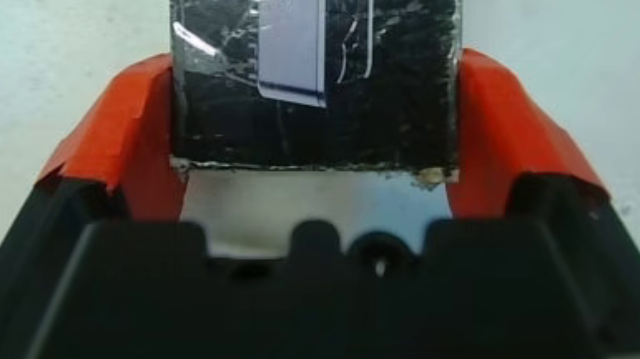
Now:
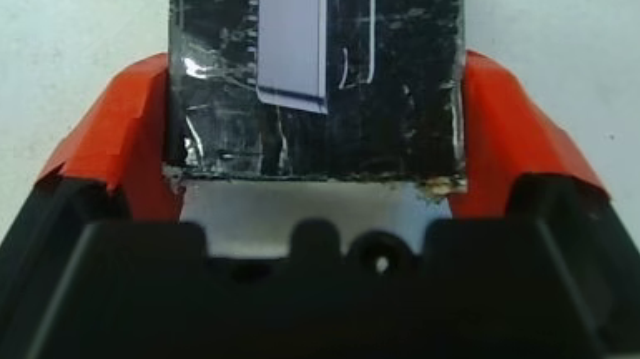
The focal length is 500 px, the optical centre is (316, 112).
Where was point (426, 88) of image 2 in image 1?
moved
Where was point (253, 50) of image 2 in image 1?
moved
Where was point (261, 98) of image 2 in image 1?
moved
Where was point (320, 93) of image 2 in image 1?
moved
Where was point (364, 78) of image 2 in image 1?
moved
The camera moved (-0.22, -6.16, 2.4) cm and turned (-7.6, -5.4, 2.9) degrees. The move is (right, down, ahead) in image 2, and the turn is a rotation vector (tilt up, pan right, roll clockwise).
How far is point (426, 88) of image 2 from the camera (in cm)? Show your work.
Same point in image 1: it moved, so can't triangulate
Estimated depth ~ 10.3 cm
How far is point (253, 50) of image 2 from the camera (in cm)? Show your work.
Same point in image 1: it moved, so can't triangulate
Estimated depth ~ 10.3 cm
